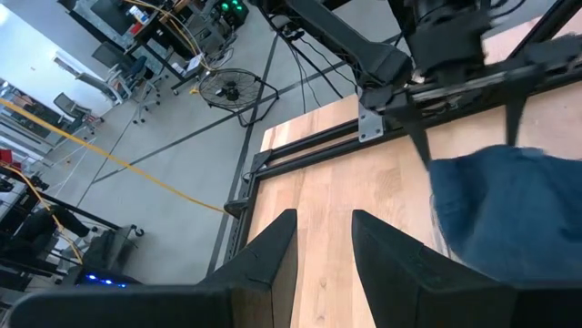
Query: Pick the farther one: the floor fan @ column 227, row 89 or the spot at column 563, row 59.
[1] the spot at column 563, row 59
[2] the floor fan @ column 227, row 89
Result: [2] the floor fan @ column 227, row 89
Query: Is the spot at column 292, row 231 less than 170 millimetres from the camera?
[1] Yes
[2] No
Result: [1] Yes
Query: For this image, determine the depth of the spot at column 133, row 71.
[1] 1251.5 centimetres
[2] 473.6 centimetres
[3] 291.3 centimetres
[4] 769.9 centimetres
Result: [2] 473.6 centimetres
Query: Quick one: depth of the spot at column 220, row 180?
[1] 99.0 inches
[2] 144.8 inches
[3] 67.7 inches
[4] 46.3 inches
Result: [1] 99.0 inches
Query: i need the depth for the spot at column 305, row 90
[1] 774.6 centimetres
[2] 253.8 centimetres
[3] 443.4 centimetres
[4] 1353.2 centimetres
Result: [2] 253.8 centimetres
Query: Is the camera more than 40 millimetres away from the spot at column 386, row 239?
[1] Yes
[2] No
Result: [1] Yes
